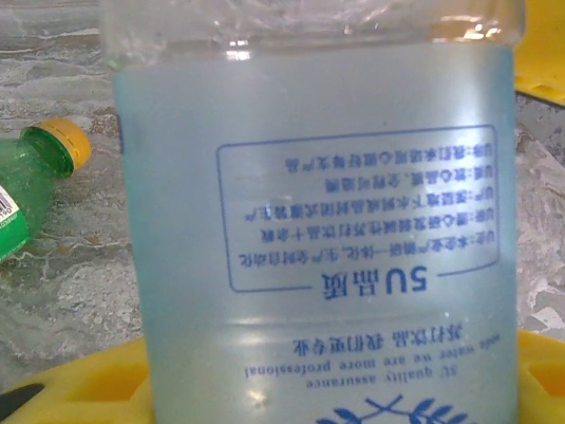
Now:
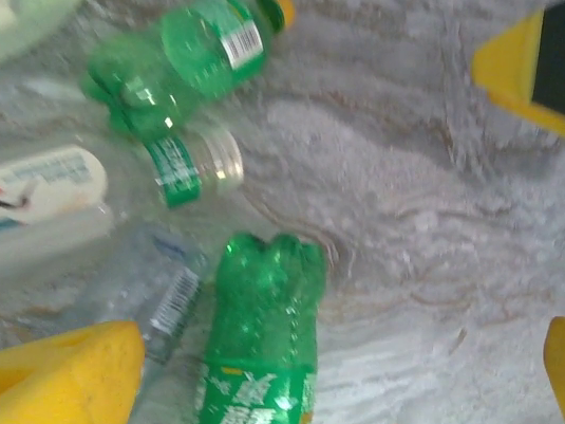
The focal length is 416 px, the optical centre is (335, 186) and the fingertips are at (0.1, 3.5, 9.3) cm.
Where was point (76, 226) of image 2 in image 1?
out of view
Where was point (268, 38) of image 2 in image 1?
[48, 186]
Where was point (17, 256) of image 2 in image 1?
out of view
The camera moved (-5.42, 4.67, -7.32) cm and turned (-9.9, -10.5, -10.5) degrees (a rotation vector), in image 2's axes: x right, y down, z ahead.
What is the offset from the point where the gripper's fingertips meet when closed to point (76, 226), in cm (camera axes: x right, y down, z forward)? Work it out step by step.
In image 1: out of view, so can't triangulate
Estimated depth ≈ 18.9 cm
Right of the camera = (x - centre x) * depth / focal length = (76 - 335) * 18.9 / 416 = -11.8 cm
Down from the camera = (y - centre y) * depth / focal length = (226 - 186) * 18.9 / 416 = 1.8 cm
Offset = (right, down, depth) - fingertips = (-11.8, 1.8, 18.9) - (0.1, 3.5, 9.3) = (-11.9, -1.7, 9.6) cm
Is that point where the fingertips would close? no
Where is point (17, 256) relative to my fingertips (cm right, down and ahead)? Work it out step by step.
In image 1: out of view, so can't triangulate
Estimated depth ≈ 17.7 cm
Right of the camera ≈ -13.8 cm
Down from the camera ≈ 3.0 cm
Offset = (right, down, depth) - fingertips = (-13.8, 3.0, 17.7) - (0.1, 3.5, 9.3) = (-13.9, -0.5, 8.4) cm
Is that point where the fingertips would close? no
